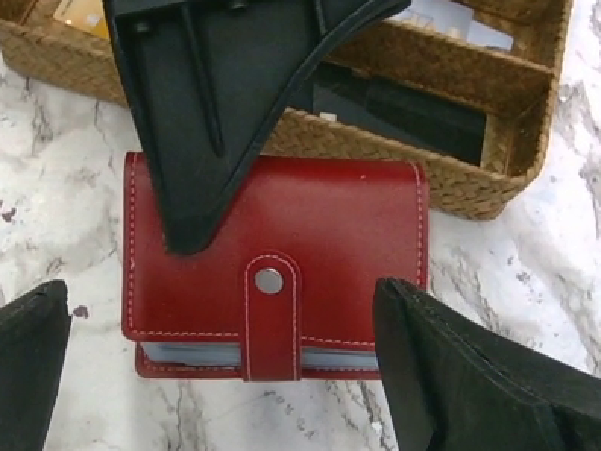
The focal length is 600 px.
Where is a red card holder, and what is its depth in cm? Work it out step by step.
Location: (313, 230)
Edge pixels: (124, 265), (424, 272)
Span in the image = sqrt((424 - 124)**2 + (272 - 265)**2) = 300 px
Physical span ~ 10.3 cm
Depth = focal length * physical span / span in the image = 600 * 10.3 / 300 = 20.6 cm
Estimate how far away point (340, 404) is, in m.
0.347
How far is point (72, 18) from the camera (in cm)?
41.9
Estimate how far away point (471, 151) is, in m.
0.399
